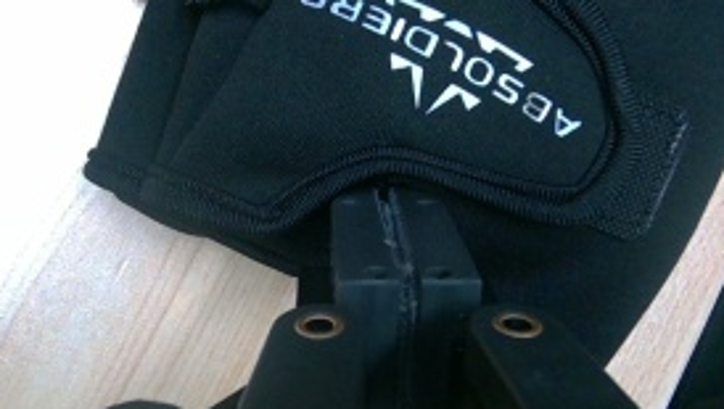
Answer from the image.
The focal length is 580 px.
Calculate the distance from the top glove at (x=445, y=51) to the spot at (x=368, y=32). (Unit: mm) 14 millimetres
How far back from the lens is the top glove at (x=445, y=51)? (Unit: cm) 10.7 centimetres
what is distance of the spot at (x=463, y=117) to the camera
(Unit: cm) 10.3 centimetres
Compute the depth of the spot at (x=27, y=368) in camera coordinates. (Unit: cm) 11.0 centimetres
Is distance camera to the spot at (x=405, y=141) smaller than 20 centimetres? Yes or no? yes
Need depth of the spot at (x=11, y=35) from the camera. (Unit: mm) 114 millimetres
